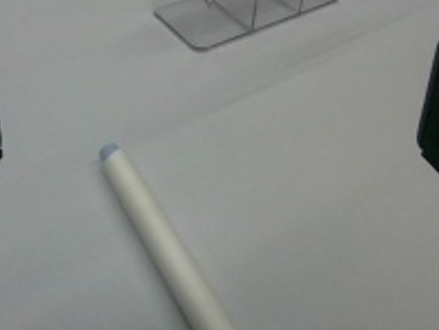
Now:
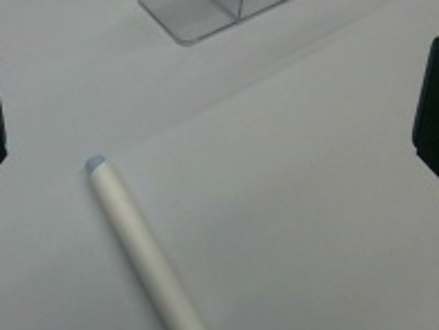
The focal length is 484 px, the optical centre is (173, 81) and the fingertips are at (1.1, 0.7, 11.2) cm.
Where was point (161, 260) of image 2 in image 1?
[176, 245]
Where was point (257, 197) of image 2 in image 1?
[271, 189]
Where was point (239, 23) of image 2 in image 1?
[252, 33]
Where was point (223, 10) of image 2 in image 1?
[237, 22]
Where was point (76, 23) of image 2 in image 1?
[92, 32]
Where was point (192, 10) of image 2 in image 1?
[207, 21]
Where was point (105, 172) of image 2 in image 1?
[119, 160]
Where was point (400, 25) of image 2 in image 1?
[409, 39]
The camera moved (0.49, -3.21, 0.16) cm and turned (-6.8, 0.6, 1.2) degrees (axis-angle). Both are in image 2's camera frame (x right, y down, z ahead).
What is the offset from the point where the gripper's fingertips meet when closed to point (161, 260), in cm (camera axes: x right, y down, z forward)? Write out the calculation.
Same point in image 1: (176, 245)
Lens distortion: small
Without the rotation = (176, 245) rotated by (6.8, -0.6, -1.2) degrees = (174, 183)
Shift in y = 183 - 260 = -77 px
Pixels from centre = 183 - 81 = 102 px
Depth = (focal length * move down - pixels from centre * move ahead) / shift = (484 * (-3.21) - 102 * 0.16) / (-77) = (-1553.64 - 16.32) / (-77) = -1569.96 / (-77) = 20.4 cm
Right of the camera = (x - centre x) * depth / focal length = (161 - 173) * 20.4 / 484 = -0.5 cm
Down from the camera = (y - centre y) * depth / focal length = (260 - 81) * 20.4 / 484 = 7.5 cm
From the fingertips = (right, down, depth) - fingertips = (-0.5, 7.5, 20.4) - (1.1, 0.7, 11.2) = (-1.6, 6.8, 9.2) cm
Between the fingers? no
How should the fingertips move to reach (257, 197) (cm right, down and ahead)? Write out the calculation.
Same point in image 1: (271, 189)
Lens distortion: small
Without the rotation = (271, 189) rotated by (6.8, -0.6, -1.2) degrees = (266, 128)
Shift in y = 128 - 197 = -69 px
Pixels from centre = 128 - 81 = 47 px
Depth = (focal length * move down - pixels from centre * move ahead) / shift = (484 * (-3.21) - 47 * 0.16) / (-69) = (-1553.64 - 7.52) / (-69) = -1561.16 / (-69) = 22.6 cm
Right of the camera = (x - centre x) * depth / focal length = (257 - 173) * 22.6 / 484 = 3.9 cm
Down from the camera = (y - centre y) * depth / focal length = (197 - 81) * 22.6 / 484 = 5.4 cm
From the fingertips = (right, down, depth) - fingertips = (3.9, 5.4, 22.6) - (1.1, 0.7, 11.2) = (2.8, 4.7, 11.4) cm
Between the fingers? no
